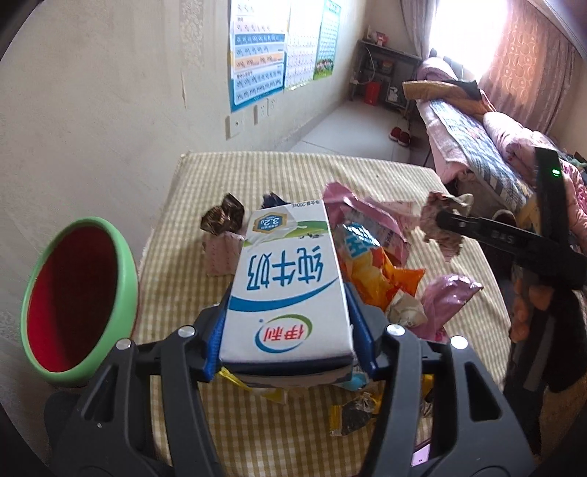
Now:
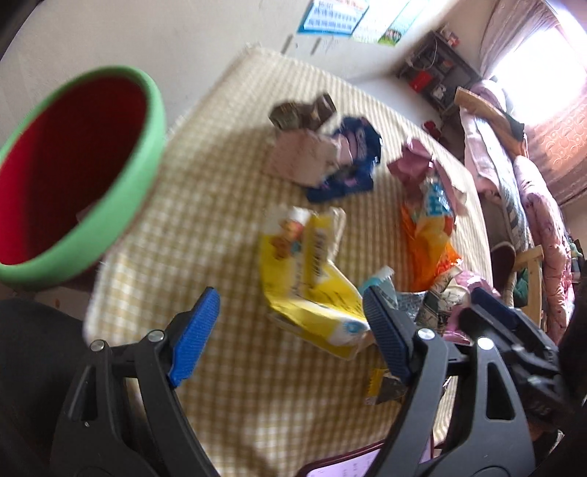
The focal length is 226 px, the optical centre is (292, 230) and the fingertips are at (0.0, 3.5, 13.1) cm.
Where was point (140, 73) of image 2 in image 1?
[102, 222]
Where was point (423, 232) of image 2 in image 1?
[354, 273]
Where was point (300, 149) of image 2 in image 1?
[227, 248]
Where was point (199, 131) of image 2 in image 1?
[158, 257]
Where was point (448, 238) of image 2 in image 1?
[379, 270]
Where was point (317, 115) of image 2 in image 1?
[226, 216]
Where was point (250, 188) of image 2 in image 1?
[202, 291]
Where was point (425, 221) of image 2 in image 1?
[351, 264]
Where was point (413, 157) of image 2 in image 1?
[328, 206]
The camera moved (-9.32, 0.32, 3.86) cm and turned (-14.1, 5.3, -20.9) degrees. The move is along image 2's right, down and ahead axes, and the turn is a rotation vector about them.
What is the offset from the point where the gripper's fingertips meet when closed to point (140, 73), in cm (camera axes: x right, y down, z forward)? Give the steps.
Match in image 1: (102, 222)
Lens distortion: too large to triangulate
Depth by eye ~ 14.5 cm
Right of the camera ~ -15.2 cm
Down from the camera ~ -15.8 cm
Offset = (right, down, depth) - fingertips = (-15.2, -15.8, 14.5) - (0.0, 3.5, 13.1) = (-15.2, -19.3, 1.4) cm
Would the fingertips close on that exact spot? no
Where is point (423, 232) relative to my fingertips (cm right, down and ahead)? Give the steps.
Match in image 1: (354, 273)
Lens distortion: too large to triangulate
Depth by eye ~ 19.0 cm
Right of the camera ~ 12.6 cm
Down from the camera ~ 0.1 cm
Offset = (right, down, depth) - fingertips = (12.6, 0.1, 19.0) - (0.0, 3.5, 13.1) = (12.6, -3.4, 5.9) cm
Would the fingertips close on that exact spot? no
